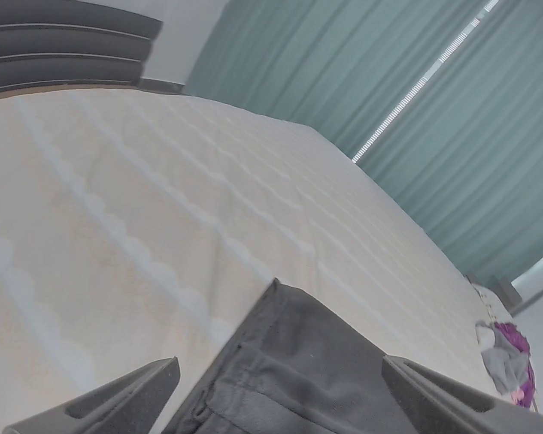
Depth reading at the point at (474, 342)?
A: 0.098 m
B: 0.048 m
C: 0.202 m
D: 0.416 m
D
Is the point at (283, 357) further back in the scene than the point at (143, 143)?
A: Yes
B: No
B
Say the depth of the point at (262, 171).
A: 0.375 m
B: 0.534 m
A
